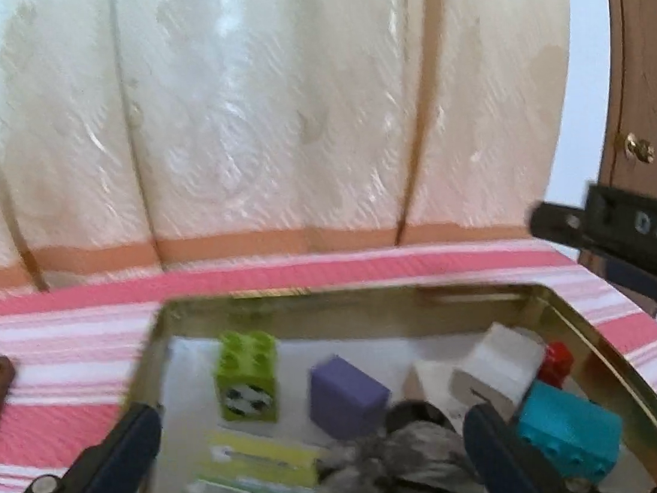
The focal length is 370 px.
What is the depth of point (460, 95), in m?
0.319
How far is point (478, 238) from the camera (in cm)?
45.6
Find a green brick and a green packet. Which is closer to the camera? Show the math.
Green brick: pixel (246, 383), depth ~ 18.0 cm
Green packet: pixel (253, 483), depth ~ 13.6 cm
Comparison: 13.6 < 18.0
Answer: green packet
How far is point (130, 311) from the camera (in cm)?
29.8
